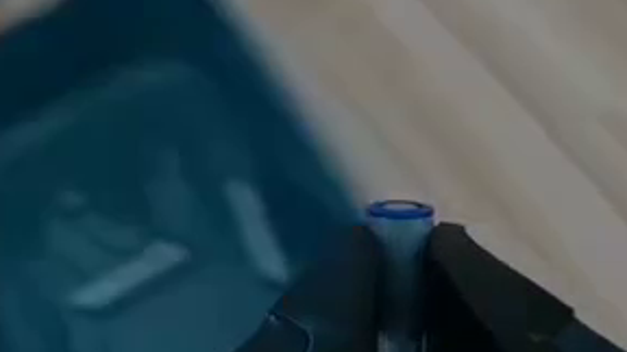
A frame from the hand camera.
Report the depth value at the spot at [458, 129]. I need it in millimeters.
287 millimeters.
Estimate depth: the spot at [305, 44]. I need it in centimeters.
30.9 centimeters.
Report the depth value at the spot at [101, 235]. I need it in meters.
0.281 meters.
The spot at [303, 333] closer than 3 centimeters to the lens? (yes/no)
No.
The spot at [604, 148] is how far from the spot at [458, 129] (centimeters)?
5.7 centimeters.
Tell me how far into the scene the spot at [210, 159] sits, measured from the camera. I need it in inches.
11.3 inches.
